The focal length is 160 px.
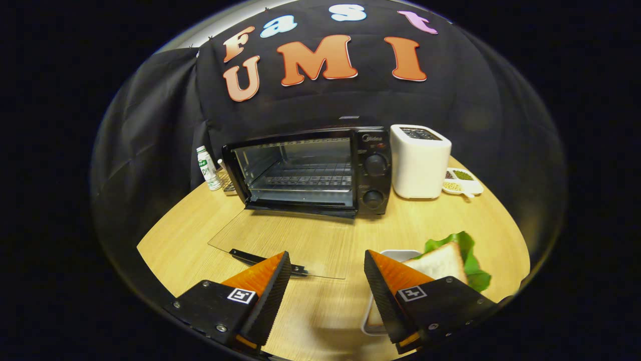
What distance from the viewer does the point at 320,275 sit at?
0.772ft

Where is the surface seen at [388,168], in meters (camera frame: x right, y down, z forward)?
(0.100, -0.034, 0.248)

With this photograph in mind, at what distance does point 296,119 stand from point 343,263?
684mm

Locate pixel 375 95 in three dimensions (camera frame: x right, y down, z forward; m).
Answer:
(0.197, -0.420, 0.535)

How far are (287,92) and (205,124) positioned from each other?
620 millimetres

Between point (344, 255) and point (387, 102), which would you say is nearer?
point (344, 255)

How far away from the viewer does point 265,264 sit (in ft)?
0.38

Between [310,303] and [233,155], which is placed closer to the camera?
[310,303]

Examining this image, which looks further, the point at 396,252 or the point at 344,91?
the point at 344,91

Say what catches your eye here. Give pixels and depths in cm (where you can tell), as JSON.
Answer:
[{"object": "green lettuce leaf", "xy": [468, 250]}, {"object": "white toaster", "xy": [419, 163], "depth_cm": 29.2}, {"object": "toaster oven", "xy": [312, 170]}, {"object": "white tray", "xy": [401, 255], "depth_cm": 21.1}, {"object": "small white bottle", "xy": [207, 168], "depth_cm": 46.6}, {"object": "small white dish", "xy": [463, 181], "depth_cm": 33.0}]

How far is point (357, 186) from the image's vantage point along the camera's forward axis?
0.28m

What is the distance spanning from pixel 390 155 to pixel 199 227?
0.52m

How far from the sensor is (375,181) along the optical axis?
0.27 metres

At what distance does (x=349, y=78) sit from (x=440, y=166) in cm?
52.7

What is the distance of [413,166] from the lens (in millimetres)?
301

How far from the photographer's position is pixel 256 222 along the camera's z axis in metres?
0.35

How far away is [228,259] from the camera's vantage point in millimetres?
270

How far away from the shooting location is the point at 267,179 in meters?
0.42
